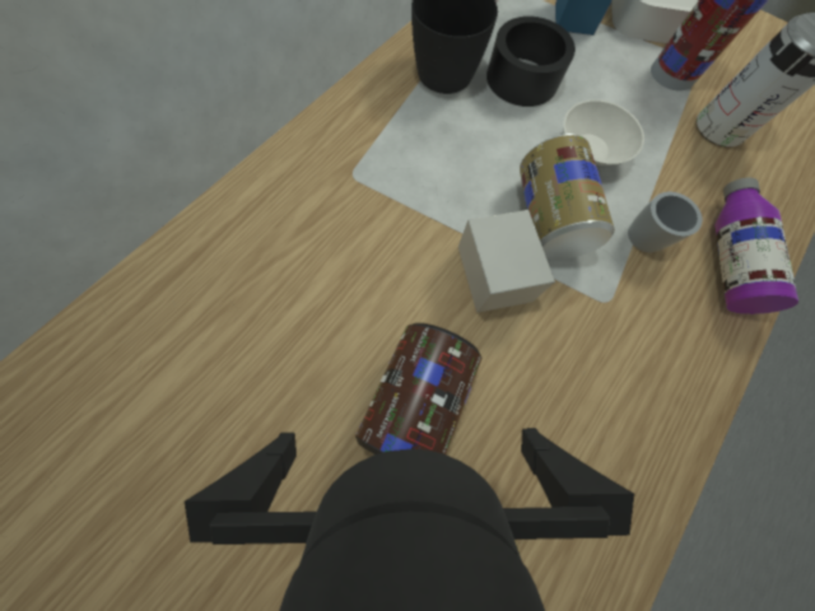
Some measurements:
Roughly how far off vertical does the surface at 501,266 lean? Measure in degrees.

About 90°.

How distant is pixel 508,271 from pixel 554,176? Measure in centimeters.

About 11.2 cm.

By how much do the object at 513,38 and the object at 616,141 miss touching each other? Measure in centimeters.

About 4.2 cm.

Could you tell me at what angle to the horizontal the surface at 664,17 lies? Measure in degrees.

About 90°.

